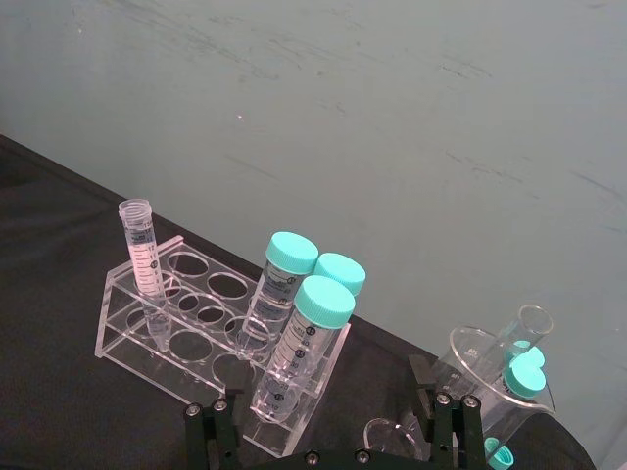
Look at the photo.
does pixel (415, 185) sit closer to the lens than the slim test tube @ (146, 270) does
no
does pixel (17, 421) sit closer to the lens than pixel (142, 328) does
yes
does pixel (295, 16) sit closer to the lens than pixel (247, 203) does
yes
does pixel (33, 220) sit closer to the lens than pixel (558, 212) does
yes
